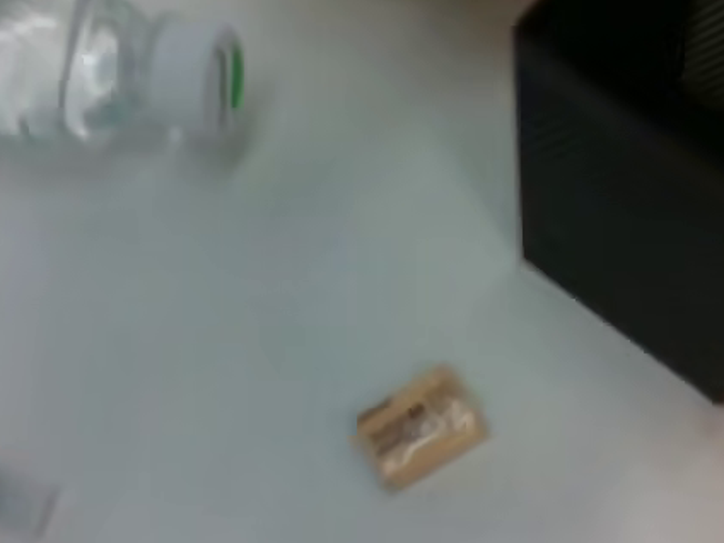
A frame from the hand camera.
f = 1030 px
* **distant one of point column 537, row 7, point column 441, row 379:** point column 441, row 379
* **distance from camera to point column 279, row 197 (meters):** 0.324
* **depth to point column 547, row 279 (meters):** 0.301
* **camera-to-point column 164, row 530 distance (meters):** 0.292
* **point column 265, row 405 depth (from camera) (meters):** 0.301
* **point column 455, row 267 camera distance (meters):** 0.307
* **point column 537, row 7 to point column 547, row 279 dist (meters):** 0.113
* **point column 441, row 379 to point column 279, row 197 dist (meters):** 0.082
